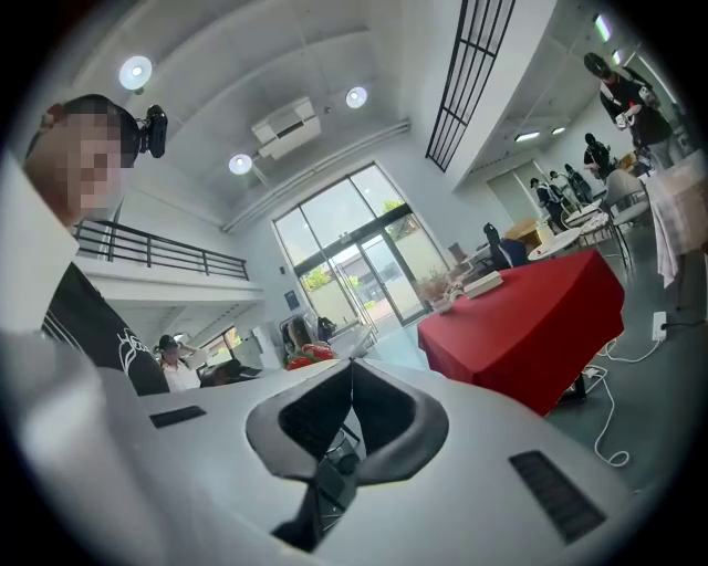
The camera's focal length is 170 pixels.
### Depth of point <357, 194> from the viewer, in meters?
4.360 m.

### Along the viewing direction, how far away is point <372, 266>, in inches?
162.2 in.

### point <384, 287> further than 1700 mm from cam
Yes.

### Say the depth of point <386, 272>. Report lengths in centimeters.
406.7 cm.

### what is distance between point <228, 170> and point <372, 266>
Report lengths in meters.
4.685 m.

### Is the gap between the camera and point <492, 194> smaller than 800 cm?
Yes.

